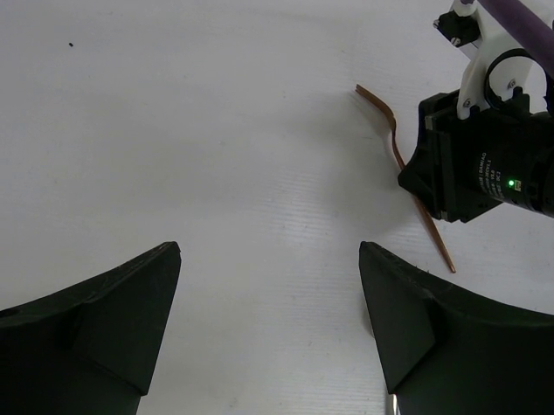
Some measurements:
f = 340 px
How far does the camera sit from the point at (154, 44)? 34.0 cm
When you look at this picture and think about how far things are from the camera, which would you say is nearer, the point at (384, 160) or the point at (81, 253)? The point at (81, 253)
Where along the depth axis is the point at (38, 277), counting from the camera? 29.6 cm
How far is the point at (59, 168) from where the picture was taken? 31.2 cm
Using depth, how far is the point at (154, 44) from the point at (384, 160)? 26.0 cm
